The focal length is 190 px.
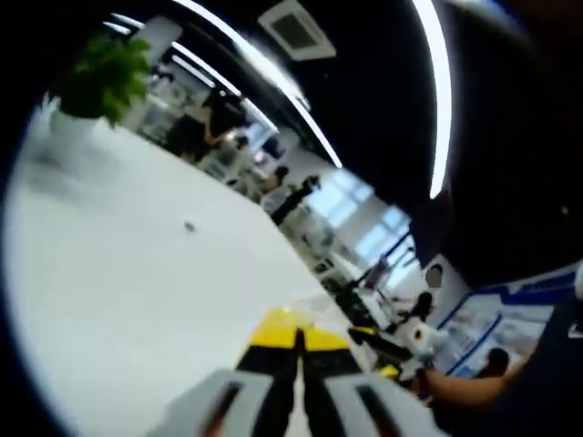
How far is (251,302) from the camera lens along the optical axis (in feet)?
1.431

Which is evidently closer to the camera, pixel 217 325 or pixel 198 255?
pixel 217 325

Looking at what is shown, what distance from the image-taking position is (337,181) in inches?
199.69

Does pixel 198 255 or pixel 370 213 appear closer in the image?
pixel 198 255

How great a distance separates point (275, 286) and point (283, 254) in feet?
1.035

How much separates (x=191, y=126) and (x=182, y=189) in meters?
2.007

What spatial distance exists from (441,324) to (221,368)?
4.453m

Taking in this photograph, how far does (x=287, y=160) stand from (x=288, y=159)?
4.3 centimetres

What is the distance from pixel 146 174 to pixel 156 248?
32.7 cm

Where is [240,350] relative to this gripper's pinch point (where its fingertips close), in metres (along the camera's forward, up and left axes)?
(0.166, -0.158, 0.105)

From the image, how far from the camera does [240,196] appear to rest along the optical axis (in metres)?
1.130

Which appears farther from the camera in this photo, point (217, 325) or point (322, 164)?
point (322, 164)

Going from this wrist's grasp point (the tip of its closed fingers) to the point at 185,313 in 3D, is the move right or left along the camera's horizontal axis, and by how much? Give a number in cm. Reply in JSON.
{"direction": "left", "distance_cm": 19.2}

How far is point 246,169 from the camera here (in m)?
2.607

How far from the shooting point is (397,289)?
3654 mm

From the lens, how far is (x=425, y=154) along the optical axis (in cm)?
238.9

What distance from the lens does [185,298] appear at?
28.8cm

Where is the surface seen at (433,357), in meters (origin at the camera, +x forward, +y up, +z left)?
(0.252, -0.241, -0.264)

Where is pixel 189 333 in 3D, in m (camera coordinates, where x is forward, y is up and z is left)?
(0.238, -0.155, 0.175)

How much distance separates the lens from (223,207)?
776 mm

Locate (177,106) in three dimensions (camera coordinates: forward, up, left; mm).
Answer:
(1841, 1871, 1769)

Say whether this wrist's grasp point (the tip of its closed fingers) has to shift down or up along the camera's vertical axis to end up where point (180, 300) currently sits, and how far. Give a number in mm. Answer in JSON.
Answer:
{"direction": "down", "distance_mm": 64}

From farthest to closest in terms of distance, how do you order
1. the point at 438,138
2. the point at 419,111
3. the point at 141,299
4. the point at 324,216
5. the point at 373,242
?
the point at 324,216 > the point at 373,242 > the point at 419,111 > the point at 438,138 > the point at 141,299

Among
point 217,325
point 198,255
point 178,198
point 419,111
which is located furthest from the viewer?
point 419,111

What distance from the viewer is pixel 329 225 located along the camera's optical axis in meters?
4.771

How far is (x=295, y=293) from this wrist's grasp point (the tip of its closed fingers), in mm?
559

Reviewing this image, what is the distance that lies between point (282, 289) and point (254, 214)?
0.560 meters
